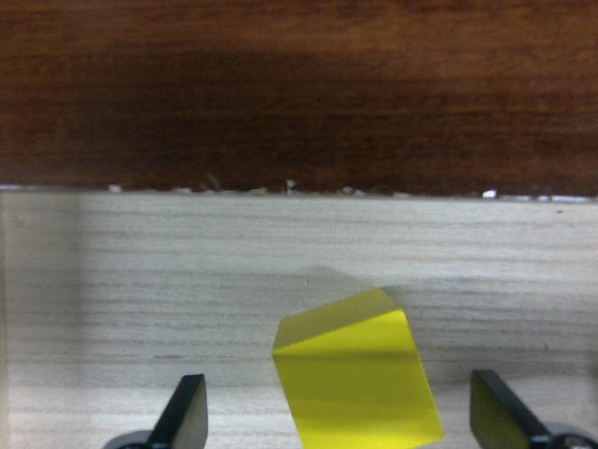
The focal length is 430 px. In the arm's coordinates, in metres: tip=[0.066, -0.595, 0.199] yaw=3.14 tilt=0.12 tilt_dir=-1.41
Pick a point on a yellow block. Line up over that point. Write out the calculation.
Yellow block: pixel (360, 379)
Where the gripper would land: (334, 381)
Error right in the image: about 0.007 m
Error up in the image: about 0.007 m
Image right, in the arm's axes = (cos(yaw), sin(yaw)) = (cos(3.14), sin(3.14)) = (-1.000, 0.002)
Image up, in the arm's axes = (-sin(yaw), cos(yaw)) = (-0.002, -1.000)
Move = error right * image right + error up * image up = 0.007 * (-1.000, 0.002) + 0.007 * (-0.002, -1.000) = (-0.007, -0.007) m
Goal = tip + move = (0.066, -0.595) + (-0.007, -0.007) = (0.059, -0.602) m
Distance to move = sqrt((-0.007)^2 + (-0.007)^2) = 0.010 m
Already lined up (within 0.02 m)? 0.010 < 0.02, so yes
